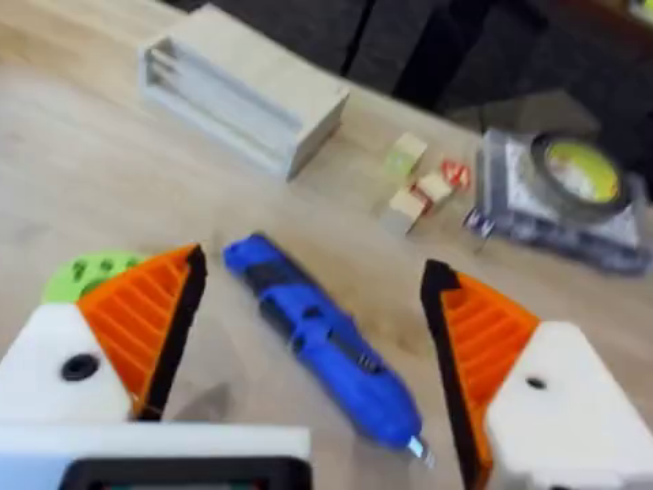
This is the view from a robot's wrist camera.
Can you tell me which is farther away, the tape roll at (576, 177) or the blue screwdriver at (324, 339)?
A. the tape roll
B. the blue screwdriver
A. the tape roll
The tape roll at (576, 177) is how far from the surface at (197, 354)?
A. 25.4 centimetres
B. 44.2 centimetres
B. 44.2 centimetres
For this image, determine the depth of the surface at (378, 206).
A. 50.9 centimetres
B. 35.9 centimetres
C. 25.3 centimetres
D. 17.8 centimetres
A. 50.9 centimetres
